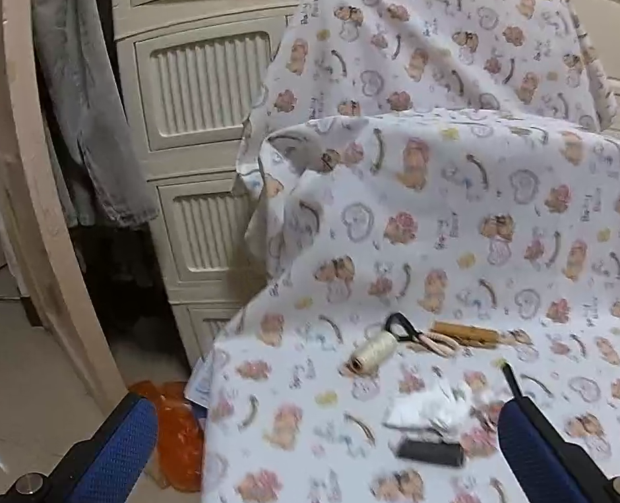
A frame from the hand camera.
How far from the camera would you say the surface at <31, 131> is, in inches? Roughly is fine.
approx. 15 in
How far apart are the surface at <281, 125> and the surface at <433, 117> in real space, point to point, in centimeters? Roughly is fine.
approx. 20 cm
